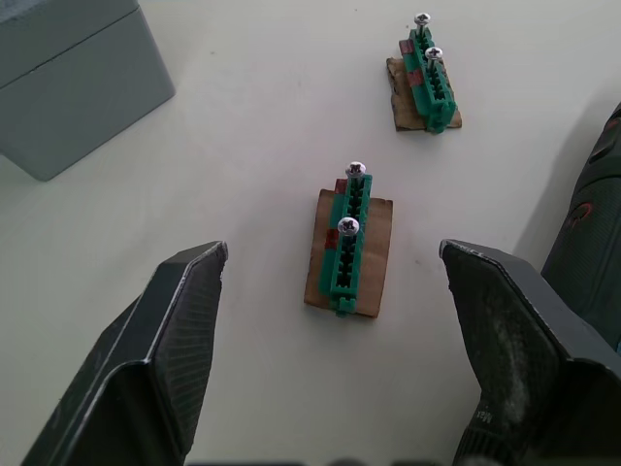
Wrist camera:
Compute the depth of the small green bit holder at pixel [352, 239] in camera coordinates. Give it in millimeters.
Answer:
120
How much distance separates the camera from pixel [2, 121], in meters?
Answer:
0.128
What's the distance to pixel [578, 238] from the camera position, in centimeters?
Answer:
11.2
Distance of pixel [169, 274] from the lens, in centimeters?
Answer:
7.4
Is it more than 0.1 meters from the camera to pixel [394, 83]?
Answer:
yes
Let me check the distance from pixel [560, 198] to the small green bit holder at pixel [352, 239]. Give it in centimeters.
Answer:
8.6
